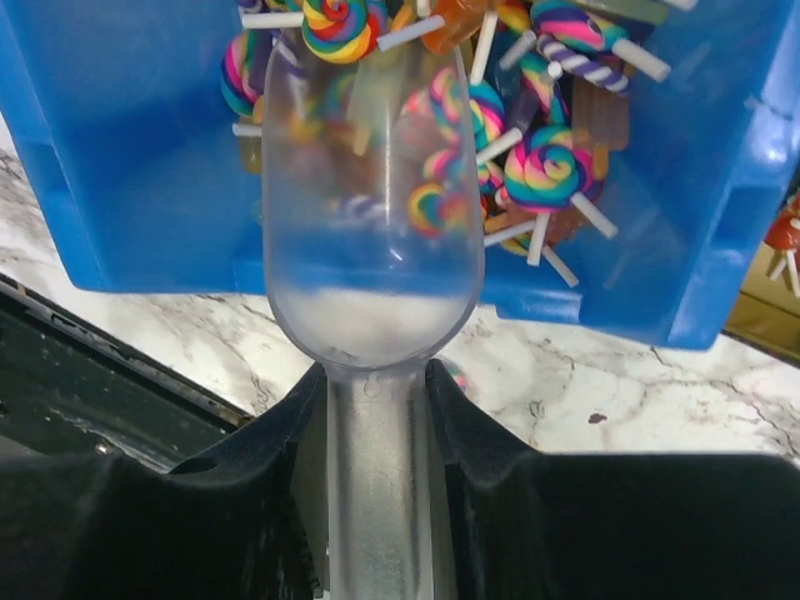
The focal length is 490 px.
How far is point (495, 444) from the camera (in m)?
0.081
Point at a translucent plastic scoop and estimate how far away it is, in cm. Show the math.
Pixel: (373, 244)
Edges: (277, 317), (468, 313)
Size in pixels = sqrt((468 - 277)**2 + (317 - 313)**2) = 191 px
Real size ~ 5.0 cm
Depth = focal length * real size / size in pixels = 490 * 5.0 / 191 = 12.8 cm
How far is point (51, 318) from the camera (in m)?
0.297
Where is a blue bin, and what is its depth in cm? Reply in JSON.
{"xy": [113, 106], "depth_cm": 11.5}
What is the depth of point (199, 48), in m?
0.145
